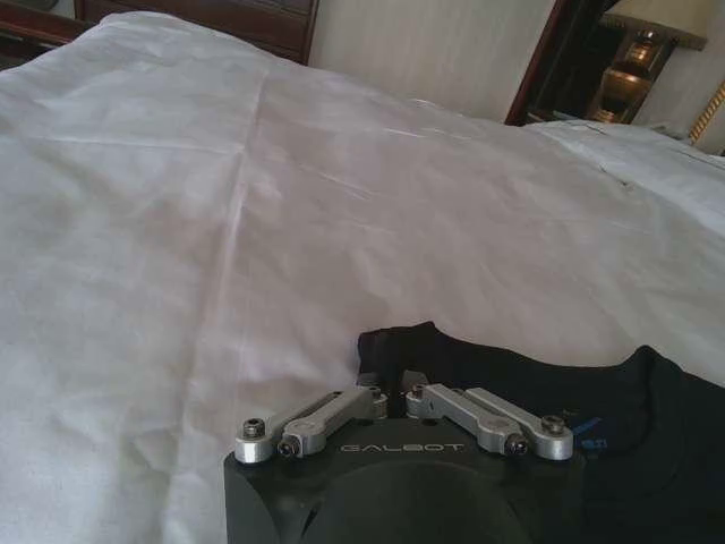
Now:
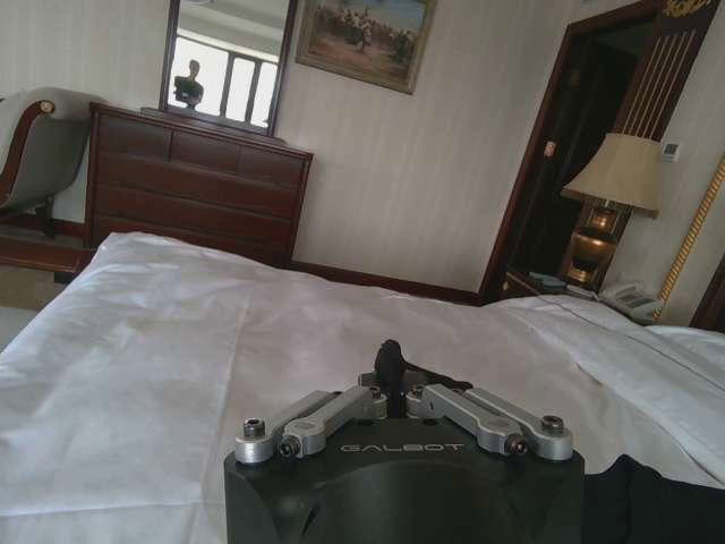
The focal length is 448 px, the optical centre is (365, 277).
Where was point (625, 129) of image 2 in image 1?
out of view
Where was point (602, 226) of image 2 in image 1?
[640, 59]
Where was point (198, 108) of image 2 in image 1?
out of view
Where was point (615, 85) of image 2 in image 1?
out of view
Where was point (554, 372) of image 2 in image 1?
[581, 164]
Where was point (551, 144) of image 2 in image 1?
out of view
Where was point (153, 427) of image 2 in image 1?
[187, 114]
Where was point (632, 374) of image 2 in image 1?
[661, 168]
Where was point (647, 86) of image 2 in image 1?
out of view
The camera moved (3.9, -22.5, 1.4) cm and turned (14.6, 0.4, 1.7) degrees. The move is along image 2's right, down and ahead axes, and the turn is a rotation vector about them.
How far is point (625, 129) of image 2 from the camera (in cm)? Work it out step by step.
Match in image 1: out of view, so can't triangulate
Depth by eye ≈ 235.7 cm
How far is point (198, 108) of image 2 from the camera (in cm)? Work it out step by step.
Match in image 1: out of view, so can't triangulate
Depth by eye ≈ 276.1 cm
